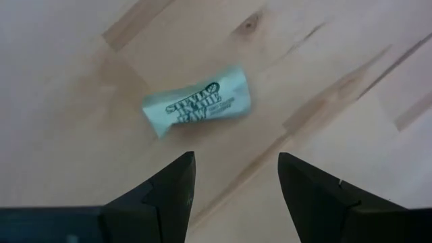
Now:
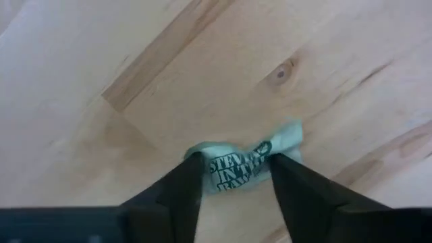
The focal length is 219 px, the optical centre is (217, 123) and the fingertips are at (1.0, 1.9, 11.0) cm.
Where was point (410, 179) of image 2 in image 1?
[343, 121]
